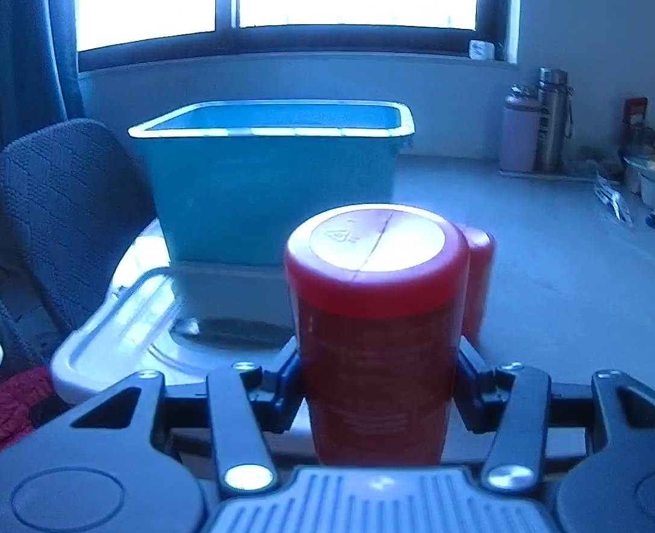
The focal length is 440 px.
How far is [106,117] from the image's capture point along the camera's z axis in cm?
106.1

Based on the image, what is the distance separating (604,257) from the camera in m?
0.536

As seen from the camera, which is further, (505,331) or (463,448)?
(505,331)

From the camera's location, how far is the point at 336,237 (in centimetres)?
9.9

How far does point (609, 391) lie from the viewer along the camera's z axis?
0.072 meters

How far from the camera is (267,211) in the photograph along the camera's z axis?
1.540ft

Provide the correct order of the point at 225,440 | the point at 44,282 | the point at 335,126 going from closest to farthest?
1. the point at 225,440
2. the point at 335,126
3. the point at 44,282

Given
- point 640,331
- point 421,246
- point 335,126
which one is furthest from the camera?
point 335,126

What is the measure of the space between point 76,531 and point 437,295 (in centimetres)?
7.5

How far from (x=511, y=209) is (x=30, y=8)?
1.204 m

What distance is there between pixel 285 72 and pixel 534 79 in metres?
0.576

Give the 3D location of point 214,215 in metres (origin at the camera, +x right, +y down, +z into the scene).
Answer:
(-0.125, -0.054, 0.482)

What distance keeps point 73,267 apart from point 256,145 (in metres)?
0.637

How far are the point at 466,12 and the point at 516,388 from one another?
1.166 m

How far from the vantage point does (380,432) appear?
10.1cm

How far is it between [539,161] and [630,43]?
0.393 m

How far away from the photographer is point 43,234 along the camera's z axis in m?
0.786

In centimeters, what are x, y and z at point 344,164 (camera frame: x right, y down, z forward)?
(1.6, -9.9, 42.9)

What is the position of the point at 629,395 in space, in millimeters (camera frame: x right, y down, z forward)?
(59, 27, 72)

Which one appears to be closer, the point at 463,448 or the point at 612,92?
the point at 463,448

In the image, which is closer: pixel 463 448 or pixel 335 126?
pixel 463 448

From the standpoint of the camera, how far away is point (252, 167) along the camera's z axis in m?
0.443

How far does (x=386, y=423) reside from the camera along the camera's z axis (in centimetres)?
10.0
